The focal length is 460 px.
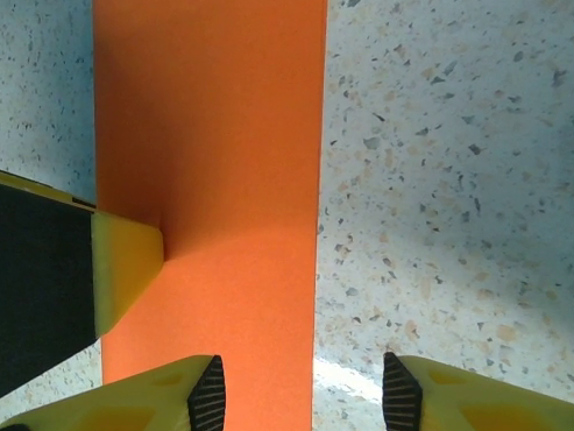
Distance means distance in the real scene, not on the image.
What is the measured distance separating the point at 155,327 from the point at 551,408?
0.481 ft

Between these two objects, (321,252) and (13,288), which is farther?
(321,252)

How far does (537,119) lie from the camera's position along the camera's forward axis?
0.101 metres

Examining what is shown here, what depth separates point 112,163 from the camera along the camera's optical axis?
182mm

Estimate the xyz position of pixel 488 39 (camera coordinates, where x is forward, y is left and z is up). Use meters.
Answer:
(0.105, -0.048, 0.042)

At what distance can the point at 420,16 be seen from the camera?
114mm

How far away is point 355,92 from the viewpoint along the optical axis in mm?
126

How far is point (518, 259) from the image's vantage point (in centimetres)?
10.6

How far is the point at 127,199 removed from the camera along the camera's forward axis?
18.0cm

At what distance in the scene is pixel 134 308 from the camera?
18.5 centimetres

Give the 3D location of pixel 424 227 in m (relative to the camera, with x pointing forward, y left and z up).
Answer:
(0.119, -0.036, -0.003)

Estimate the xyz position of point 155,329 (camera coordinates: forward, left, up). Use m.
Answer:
(0.180, 0.051, -0.044)

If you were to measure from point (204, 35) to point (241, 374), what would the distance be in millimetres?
118

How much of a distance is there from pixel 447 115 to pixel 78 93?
6.47 inches

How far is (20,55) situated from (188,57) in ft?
0.417

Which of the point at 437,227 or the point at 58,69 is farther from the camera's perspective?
the point at 58,69

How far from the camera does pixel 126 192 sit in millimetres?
180

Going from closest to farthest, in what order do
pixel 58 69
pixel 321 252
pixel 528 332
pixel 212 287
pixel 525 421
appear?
pixel 525 421
pixel 528 332
pixel 321 252
pixel 212 287
pixel 58 69

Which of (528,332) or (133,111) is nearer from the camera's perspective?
(528,332)

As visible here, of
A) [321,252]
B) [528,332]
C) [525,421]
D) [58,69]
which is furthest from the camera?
[58,69]

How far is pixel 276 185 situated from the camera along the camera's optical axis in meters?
0.144

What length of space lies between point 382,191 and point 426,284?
0.028 metres

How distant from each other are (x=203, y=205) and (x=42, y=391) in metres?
0.171
